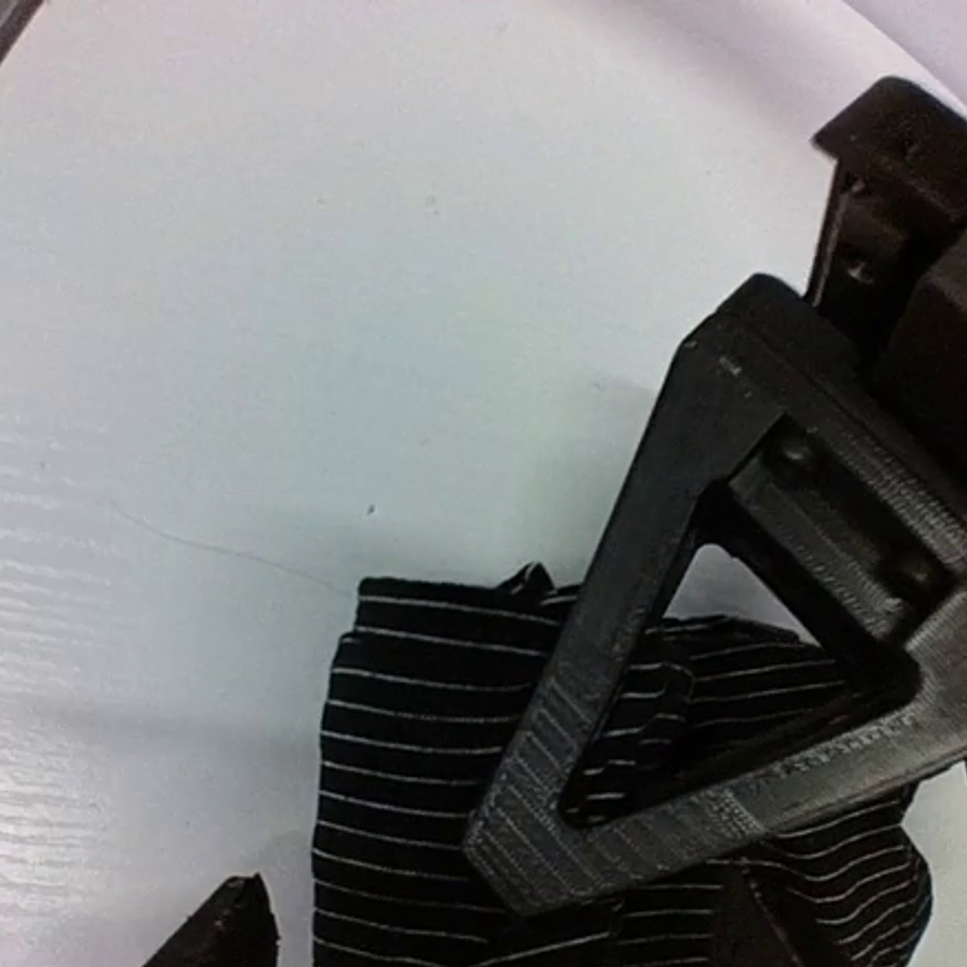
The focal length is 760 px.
[request] Hey, is the hand aimed at the black fine-striped underwear located at (424, 817) to within about 3.1 centimetres?
[reply] Yes.
[request] By how much should the gripper move forward to bring its tips level with the black fine-striped underwear located at (424, 817)? (Unit: centimetres)
[reply] 2.6 centimetres.
